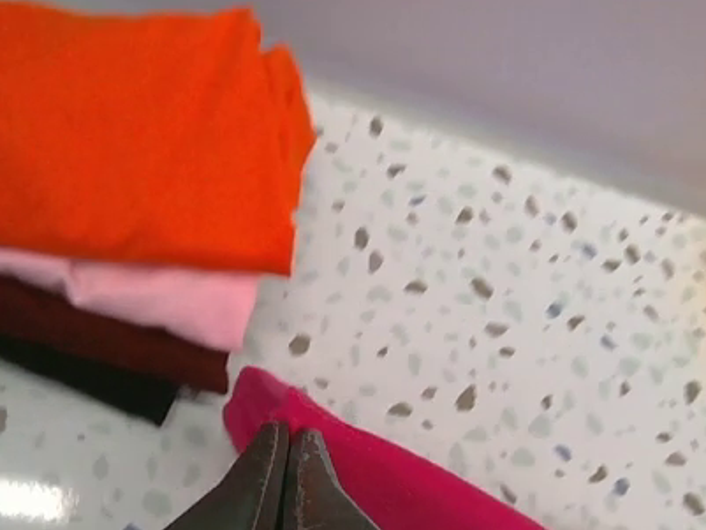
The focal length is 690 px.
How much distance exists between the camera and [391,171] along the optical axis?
61.8 cm

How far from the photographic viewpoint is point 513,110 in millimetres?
663

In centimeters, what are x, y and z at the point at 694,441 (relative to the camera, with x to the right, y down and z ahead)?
(29.7, 15.4, 59.4)

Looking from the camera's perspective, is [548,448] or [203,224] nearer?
[203,224]

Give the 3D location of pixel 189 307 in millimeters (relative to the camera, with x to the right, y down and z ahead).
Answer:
(-102, 27, 424)

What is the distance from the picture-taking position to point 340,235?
1.870ft

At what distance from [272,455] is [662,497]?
54.1 centimetres

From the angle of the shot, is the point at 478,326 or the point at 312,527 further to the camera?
the point at 478,326

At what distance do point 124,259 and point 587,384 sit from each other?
0.393 meters

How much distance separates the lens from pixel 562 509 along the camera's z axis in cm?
52.4

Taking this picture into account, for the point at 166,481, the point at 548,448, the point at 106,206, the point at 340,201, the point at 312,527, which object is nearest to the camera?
the point at 312,527

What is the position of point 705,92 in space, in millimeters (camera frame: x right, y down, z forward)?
(310, -151, 626)

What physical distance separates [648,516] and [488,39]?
0.416 meters

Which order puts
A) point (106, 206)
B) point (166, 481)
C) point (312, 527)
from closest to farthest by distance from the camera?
point (312, 527) < point (106, 206) < point (166, 481)

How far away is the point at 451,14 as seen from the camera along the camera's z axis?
582 mm

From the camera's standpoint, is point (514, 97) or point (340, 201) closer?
point (340, 201)

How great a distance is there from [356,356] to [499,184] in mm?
234

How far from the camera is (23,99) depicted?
0.397 metres

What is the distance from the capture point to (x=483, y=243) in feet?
2.016

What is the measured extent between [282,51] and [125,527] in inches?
13.92

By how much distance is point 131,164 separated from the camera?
41.4 cm

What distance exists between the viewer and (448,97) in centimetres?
65.4

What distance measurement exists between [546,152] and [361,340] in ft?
0.956
